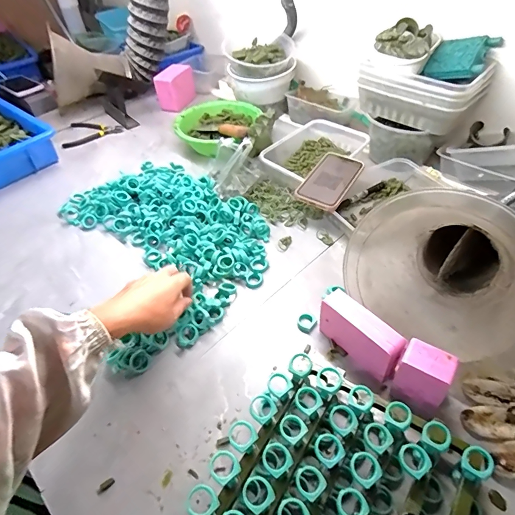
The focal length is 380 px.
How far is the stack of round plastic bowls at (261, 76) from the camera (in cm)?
92.3
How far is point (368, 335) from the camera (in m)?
0.456
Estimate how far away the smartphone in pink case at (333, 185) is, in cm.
68.5
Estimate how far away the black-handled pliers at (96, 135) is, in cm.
98.8
